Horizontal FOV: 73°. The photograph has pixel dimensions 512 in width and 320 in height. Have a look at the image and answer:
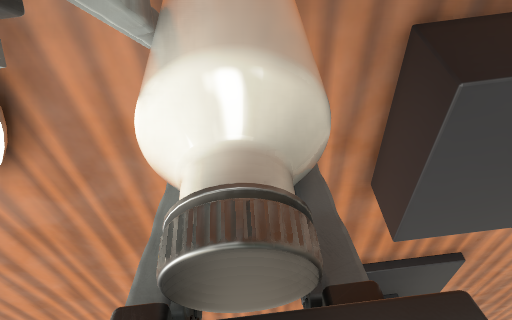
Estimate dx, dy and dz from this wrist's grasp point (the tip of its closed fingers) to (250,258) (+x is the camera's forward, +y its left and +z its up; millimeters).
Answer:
(-106, -5, -25)

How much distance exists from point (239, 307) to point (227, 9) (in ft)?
0.247

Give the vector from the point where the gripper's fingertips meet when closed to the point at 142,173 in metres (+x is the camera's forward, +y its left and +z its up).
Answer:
(0.157, 0.101, -0.020)

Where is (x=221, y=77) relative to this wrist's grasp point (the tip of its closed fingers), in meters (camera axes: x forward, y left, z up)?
(-0.090, 0.001, 0.011)

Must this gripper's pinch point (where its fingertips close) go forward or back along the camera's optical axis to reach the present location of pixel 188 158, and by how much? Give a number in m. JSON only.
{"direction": "back", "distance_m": 0.087}

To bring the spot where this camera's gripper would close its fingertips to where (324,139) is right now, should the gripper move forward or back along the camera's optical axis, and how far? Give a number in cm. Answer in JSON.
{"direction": "back", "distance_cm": 7.2}

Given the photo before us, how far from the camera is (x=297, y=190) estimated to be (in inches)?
4.38

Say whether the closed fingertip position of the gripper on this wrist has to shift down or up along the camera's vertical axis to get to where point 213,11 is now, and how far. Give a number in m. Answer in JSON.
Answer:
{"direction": "up", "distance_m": 0.032}

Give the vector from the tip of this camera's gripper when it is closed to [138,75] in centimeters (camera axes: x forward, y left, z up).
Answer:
(7.9, 7.8, 5.3)

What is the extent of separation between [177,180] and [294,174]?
0.098ft

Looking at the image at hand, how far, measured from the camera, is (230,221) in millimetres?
62

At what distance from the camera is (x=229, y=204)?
64mm

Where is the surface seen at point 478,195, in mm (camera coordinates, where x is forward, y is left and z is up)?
(275, -177, -28)

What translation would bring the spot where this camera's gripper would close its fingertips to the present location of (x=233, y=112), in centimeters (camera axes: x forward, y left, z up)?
(-9.0, -0.1, 0.3)

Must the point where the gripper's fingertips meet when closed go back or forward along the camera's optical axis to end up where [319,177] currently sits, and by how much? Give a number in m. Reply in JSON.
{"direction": "back", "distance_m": 0.051}

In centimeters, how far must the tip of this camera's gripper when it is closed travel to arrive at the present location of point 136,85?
12.7

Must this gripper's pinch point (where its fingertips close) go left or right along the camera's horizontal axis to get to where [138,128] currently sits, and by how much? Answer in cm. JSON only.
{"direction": "left", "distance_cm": 2.4}

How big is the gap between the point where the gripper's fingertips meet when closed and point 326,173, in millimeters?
199

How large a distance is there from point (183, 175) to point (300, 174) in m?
0.032

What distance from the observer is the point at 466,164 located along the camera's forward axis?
9.57 inches
